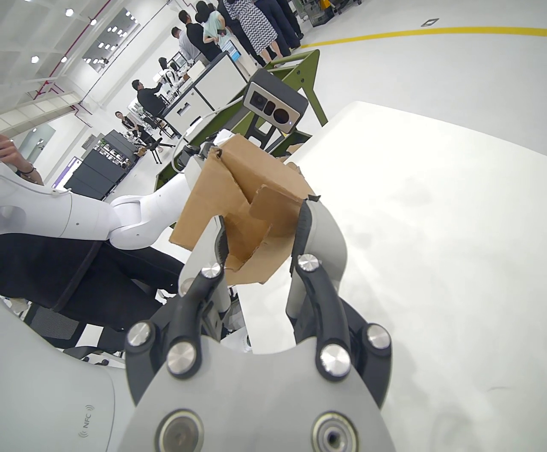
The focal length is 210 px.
When you look at this photo, can you tell me which of the two, the spot at (95, 432) or the carton seen at (251, 206), is positioned farther away from the camera that took it? spot at (95, 432)
Estimate how far from the lens the spot at (63, 271) is. Give it in inches. Leave out the unit. 22.5
Give me the depth of the spot at (304, 9). Give it in inches. Leave out the unit. 127.9
Is the spot at (341, 91) more in the foreground than the spot at (139, 190)? Write 1 for yes and 0 for no. 1
Depth estimate for the spot at (327, 348), please. Give it in inches. Leave out the unit. 2.3
What's the distance to the spot at (419, 21) from the camera position in inches? Leave out the unit. 69.6
